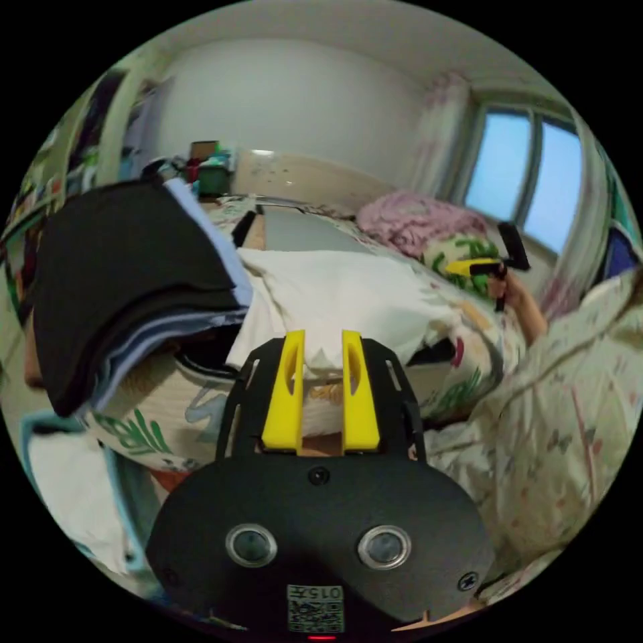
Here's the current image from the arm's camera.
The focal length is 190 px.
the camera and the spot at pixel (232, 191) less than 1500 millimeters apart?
No
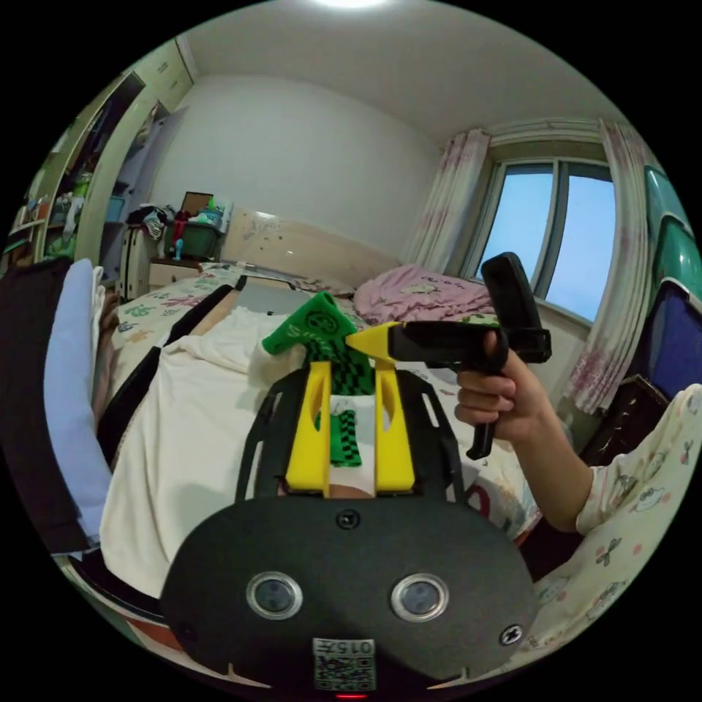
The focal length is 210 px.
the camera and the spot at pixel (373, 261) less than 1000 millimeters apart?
No
